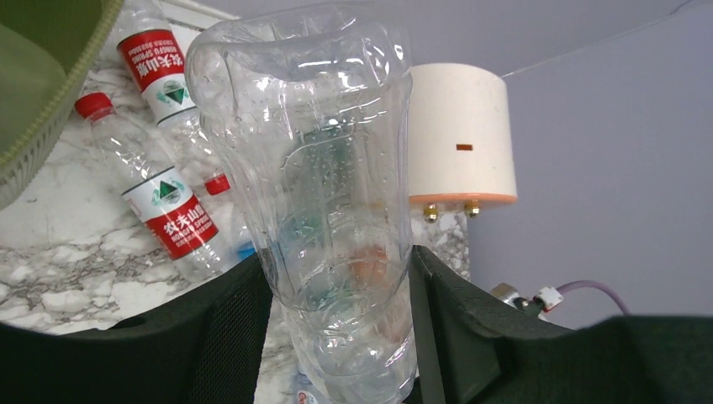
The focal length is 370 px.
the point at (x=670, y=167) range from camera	60.0 centimeters.
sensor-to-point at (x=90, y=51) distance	17.1 centimeters.
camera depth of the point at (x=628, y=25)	61.7 centimeters.
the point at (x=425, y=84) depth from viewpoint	44.9 centimeters.
